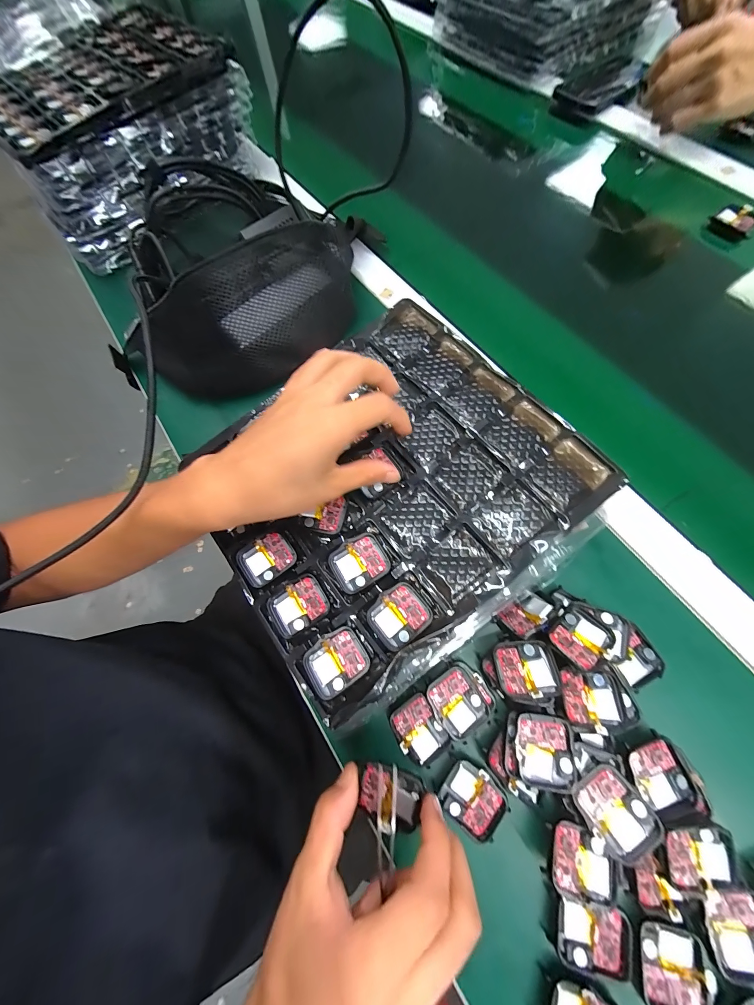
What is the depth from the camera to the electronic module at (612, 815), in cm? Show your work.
Edges: (584, 776), (648, 853)
Physical size across the line of sight ≈ 6.4 cm
Size in the image = √((648 − 584)² + (853 − 776)²) = 100 px
Focal length ≈ 330 px
Distance from the camera = focal length × physical size ÷ size in the image = 330 × 6.4 ÷ 100 = 21.1 cm
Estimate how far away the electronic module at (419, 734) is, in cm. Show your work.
Edges: (401, 704), (434, 760)
Physical size across the line of sight ≈ 4.9 cm
Size in the image = √((434 − 401)² + (760 − 704)²) = 65 px
Distance from the camera = focal length × physical size ÷ size in the image = 330 × 4.9 ÷ 65 = 24.9 cm
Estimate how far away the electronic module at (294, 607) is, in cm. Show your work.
Edges: (273, 622), (322, 589)
Physical size across the line of sight ≈ 4.5 cm
Size in the image = √((322 − 273)² + (622 − 589)²) = 59 px
Distance from the camera = focal length × physical size ÷ size in the image = 330 × 4.5 ÷ 59 = 25.2 cm
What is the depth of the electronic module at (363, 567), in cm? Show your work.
Edges: (335, 576), (383, 548)
Physical size across the line of sight ≈ 4.4 cm
Size in the image = √((383 − 335)² + (576 − 548)²) = 56 px
Distance from the camera = focal length × physical size ÷ size in the image = 330 × 4.4 ÷ 56 = 25.9 cm
